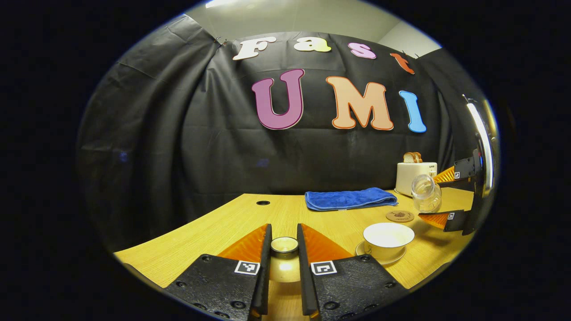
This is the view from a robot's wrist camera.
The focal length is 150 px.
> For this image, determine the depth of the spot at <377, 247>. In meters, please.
Around 0.127 m
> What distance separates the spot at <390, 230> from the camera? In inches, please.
Around 6.1 in
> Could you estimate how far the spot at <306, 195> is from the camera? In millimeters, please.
Around 558 mm
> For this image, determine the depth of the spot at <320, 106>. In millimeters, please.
Around 581 mm
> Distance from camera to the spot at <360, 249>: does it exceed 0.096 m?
Yes
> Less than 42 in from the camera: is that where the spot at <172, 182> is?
Yes
